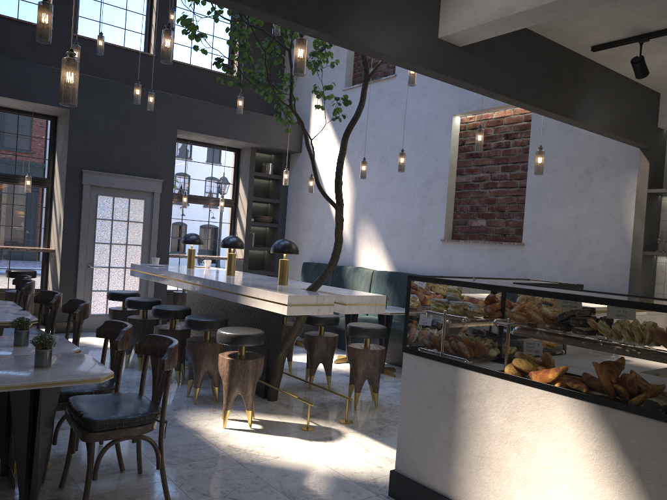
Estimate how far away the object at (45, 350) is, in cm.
282.5
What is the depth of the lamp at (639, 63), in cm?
390.1
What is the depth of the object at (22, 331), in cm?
328.4
